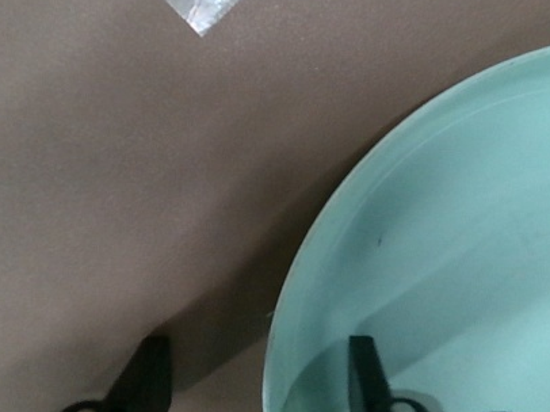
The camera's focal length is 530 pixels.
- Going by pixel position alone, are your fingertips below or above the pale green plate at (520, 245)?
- Below.
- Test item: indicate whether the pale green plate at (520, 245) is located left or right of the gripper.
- Right.
